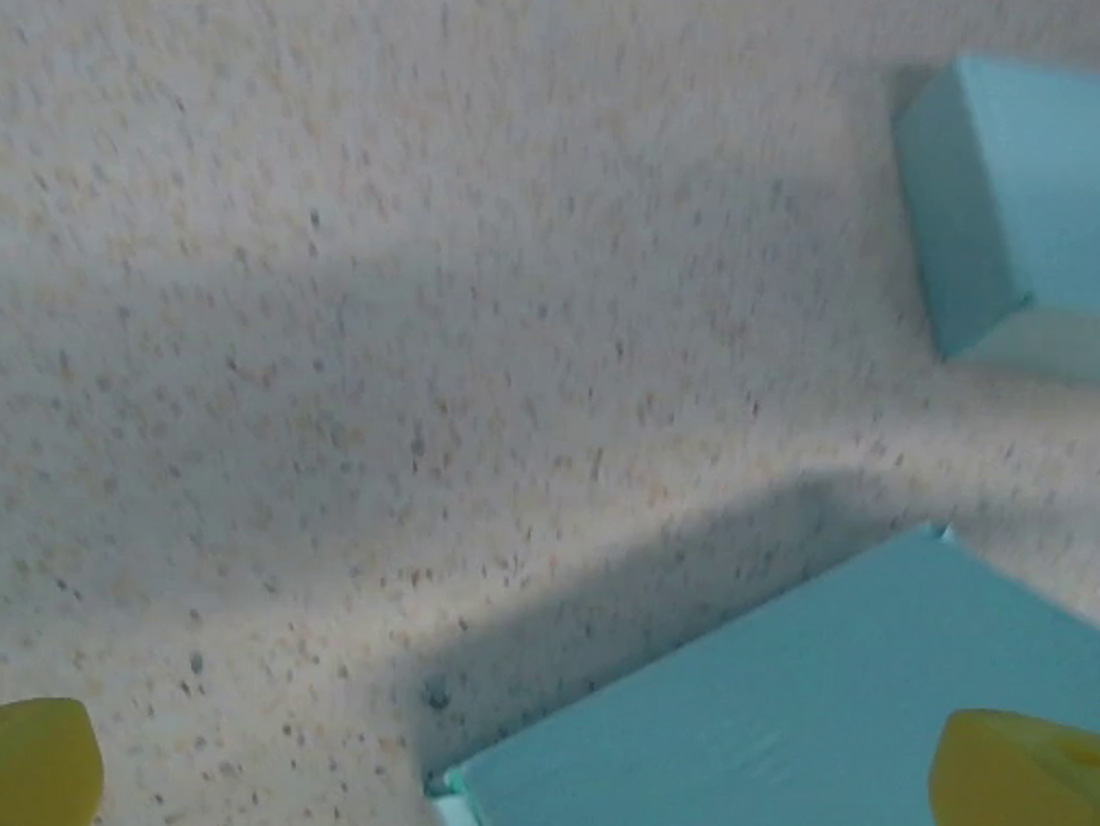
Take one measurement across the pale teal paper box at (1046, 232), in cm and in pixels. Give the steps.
Actual span ≈ 10.9 cm
Opposite edges: (1046, 70), (1046, 372)
Span in pixels = 372 - 70 = 302 px
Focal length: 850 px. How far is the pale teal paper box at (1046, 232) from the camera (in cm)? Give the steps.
Depth = focal length * actual span / span in pixels = 850 * 10.9 / 302 = 30.7 cm
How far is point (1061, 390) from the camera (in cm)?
30.7
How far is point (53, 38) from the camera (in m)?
0.281
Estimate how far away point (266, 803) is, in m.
0.213
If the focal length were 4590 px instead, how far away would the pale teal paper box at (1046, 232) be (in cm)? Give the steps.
Depth = focal length * actual span / span in pixels = 4590 * 10.9 / 302 = 165.7 cm
